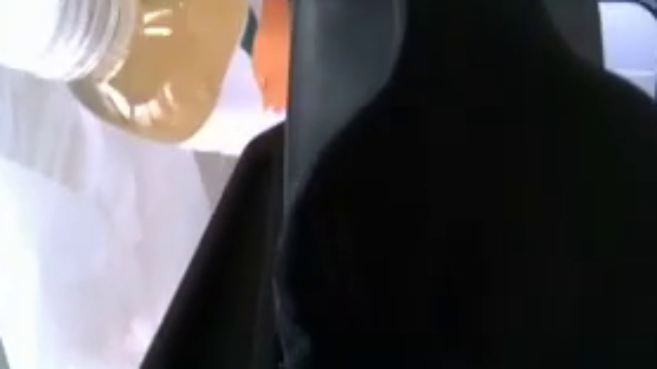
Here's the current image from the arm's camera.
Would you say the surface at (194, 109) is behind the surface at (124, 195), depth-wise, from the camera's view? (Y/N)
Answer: N
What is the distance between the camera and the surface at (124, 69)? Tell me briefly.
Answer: 0.231m or so.
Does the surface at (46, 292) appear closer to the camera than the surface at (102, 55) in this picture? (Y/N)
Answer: N
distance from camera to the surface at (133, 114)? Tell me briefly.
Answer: It's roughly 0.237m from the lens.
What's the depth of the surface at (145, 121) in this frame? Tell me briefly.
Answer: Its depth is about 0.239m.
